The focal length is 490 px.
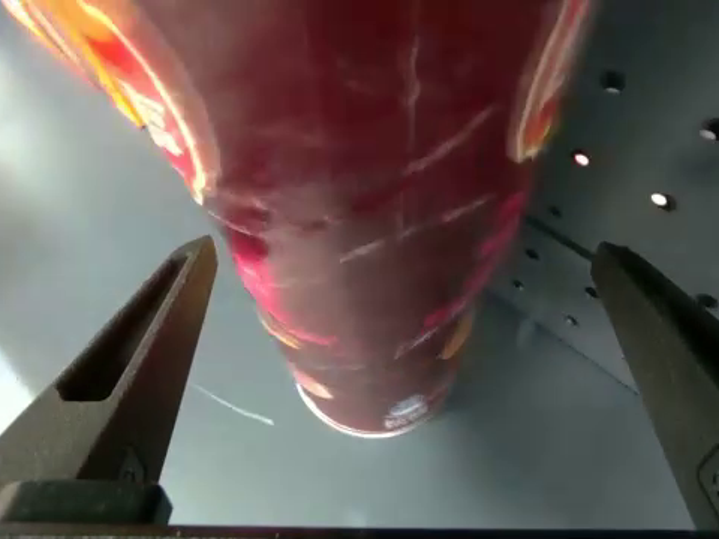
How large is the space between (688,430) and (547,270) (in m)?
0.102

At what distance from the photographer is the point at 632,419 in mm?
192

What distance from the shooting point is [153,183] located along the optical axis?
29.3 cm

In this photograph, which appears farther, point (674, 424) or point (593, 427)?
point (593, 427)

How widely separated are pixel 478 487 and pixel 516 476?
15mm

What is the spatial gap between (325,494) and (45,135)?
0.945ft

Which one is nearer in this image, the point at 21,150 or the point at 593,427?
the point at 593,427

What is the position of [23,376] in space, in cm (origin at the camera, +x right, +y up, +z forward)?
(-15.8, -5.0, 23.3)

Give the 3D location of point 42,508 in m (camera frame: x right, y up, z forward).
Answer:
(-0.038, -0.029, 0.060)

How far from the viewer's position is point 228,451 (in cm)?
20.8

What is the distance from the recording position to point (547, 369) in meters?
0.206

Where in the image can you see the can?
(376,225)

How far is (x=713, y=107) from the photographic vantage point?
10.0 centimetres

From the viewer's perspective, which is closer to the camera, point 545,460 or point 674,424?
point 674,424

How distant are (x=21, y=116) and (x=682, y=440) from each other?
0.397m

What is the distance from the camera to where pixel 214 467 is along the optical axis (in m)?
0.204

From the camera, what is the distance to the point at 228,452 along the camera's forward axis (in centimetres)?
20.7

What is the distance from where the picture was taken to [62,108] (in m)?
0.333
